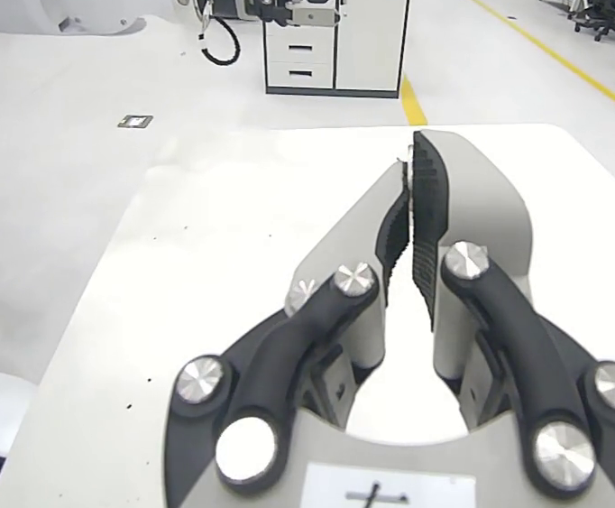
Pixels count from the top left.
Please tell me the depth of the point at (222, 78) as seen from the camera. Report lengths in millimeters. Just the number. 2715
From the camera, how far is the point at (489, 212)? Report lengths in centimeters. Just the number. 9.5
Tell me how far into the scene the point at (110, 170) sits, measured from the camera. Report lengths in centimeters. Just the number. 194.2
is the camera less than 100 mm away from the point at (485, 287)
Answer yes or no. yes
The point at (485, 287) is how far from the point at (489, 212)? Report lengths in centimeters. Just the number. 2.3
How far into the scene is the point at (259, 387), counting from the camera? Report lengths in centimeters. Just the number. 7.4
